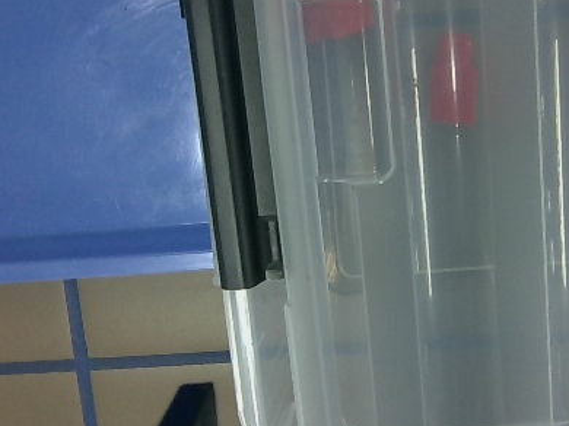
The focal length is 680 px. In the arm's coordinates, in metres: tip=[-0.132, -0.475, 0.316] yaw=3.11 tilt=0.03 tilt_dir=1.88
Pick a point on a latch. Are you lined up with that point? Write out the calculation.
Latch: pixel (223, 78)
Going straight down, the gripper lands at: (381, 170)
Gap right in the image: about -0.070 m
Gap up in the image: about 0.072 m
Image right, in the arm's axes = (cos(yaw), sin(yaw)) = (cos(3.11), sin(3.11)) = (-1.000, 0.032)
Image up, in the arm's axes = (-sin(yaw), cos(yaw)) = (-0.032, -1.000)
Move = gap right * image right + gap up * image up = -0.070 * (-1.000, 0.032) + 0.072 * (-0.032, -1.000) = (0.068, -0.074) m
Goal = tip + move = (-0.132, -0.475) + (0.068, -0.074) = (-0.064, -0.549) m
Length of the move = sqrt(0.068^2 + (-0.074)^2) = 0.100 m
Lined up (within 0.02 m)? 0.100 >= 0.02, so no
